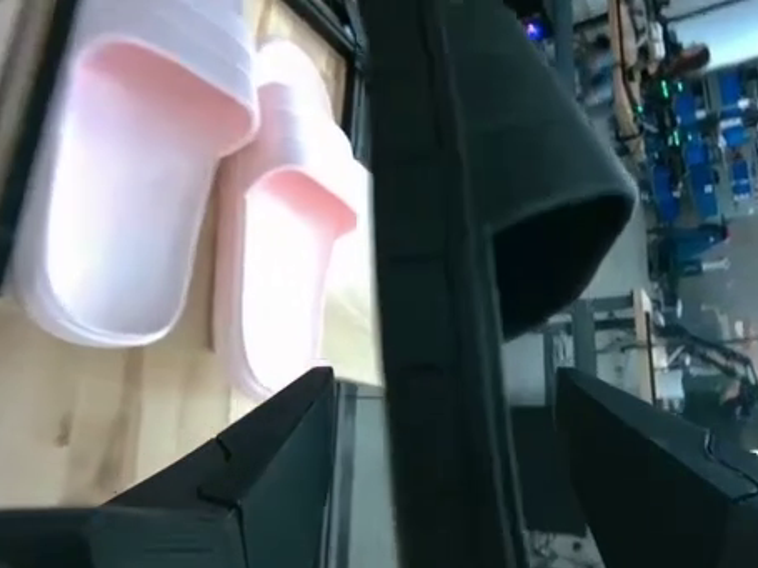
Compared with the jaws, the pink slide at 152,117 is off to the left.
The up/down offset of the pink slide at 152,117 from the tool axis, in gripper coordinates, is 4.5 cm up.
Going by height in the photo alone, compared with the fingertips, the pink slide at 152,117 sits higher.
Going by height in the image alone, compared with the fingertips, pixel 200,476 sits lower.
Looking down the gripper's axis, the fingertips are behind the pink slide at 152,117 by 20.1 cm.
